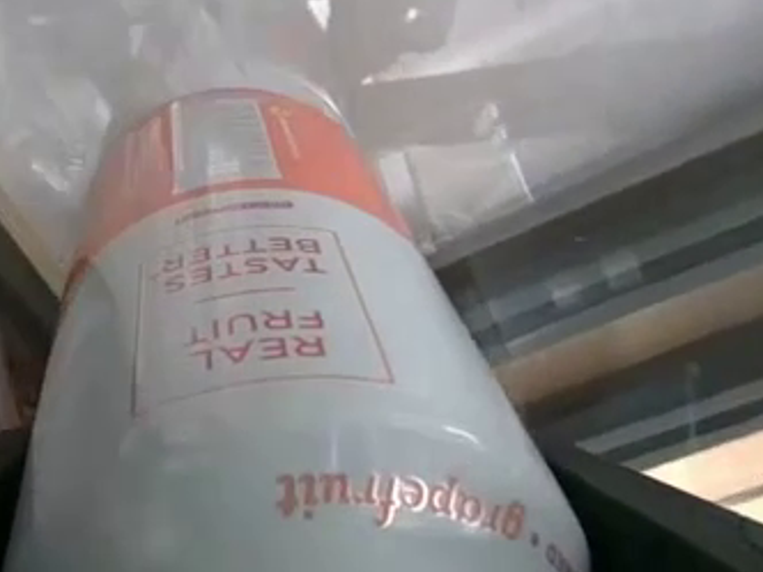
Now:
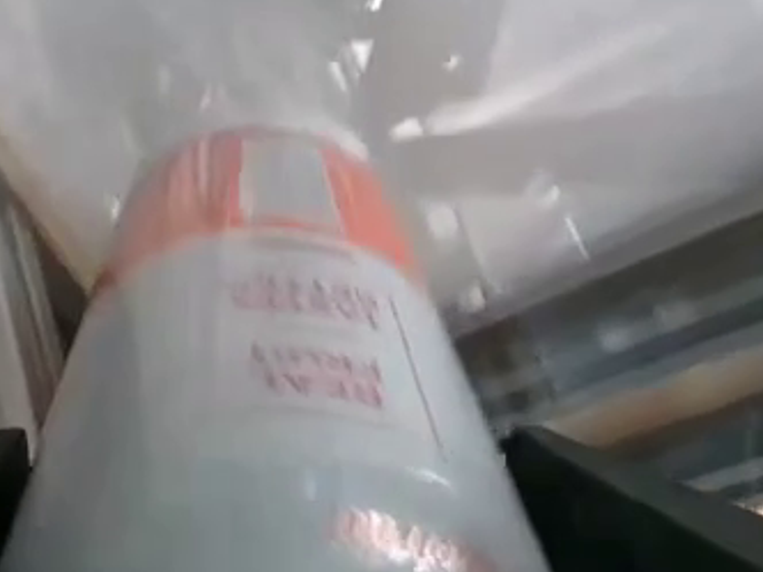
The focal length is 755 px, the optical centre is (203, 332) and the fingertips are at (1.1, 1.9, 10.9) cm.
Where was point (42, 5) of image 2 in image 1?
out of view
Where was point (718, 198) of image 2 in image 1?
[658, 144]
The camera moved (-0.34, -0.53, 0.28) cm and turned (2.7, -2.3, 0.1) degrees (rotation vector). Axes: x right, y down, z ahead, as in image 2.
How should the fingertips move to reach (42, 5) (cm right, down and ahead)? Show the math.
Same point in image 1: out of view, so can't triangulate
Depth ≈ 16.2 cm
Right of the camera = (x - centre x) × depth / focal length = (42 - 203) × 16.2 / 755 = -3.5 cm
Down from the camera = (y - centre y) × depth / focal length = (5 - 332) × 16.2 / 755 = -7.0 cm
Offset = (right, down, depth) - fingertips = (-3.5, -7.0, 16.2) - (1.1, 1.9, 10.9) = (-4.6, -8.9, 5.3) cm
If I closed now, would that point be between the fingertips? no
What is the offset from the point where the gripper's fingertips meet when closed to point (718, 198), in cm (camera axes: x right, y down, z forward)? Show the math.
Same point in image 1: (658, 144)
Lens distortion: small
With the camera's turn undone = (658, 144) rotated by (-2.7, 2.3, -0.1) degrees = (695, 176)
Disparity in x = 695 - 718 = -23 px
Pixels from centre = 695 - 203 = 492 px
Depth = (focal length × move right - pixels from centre × move ahead) / disparity = (755 × (-0.34) - 492 × 0.28) / (-23) = (-256.7 - 137.76) / (-23) = -394.46 / (-23) = 17.2 cm
Right of the camera ≈ 11.9 cm
Down from the camera ≈ -3.1 cm
Offset = (right, down, depth) - fingertips = (11.9, -3.1, 17.2) - (1.1, 1.9, 10.9) = (10.8, -5.0, 6.3) cm
If I closed now, would that point be between the fingertips? no
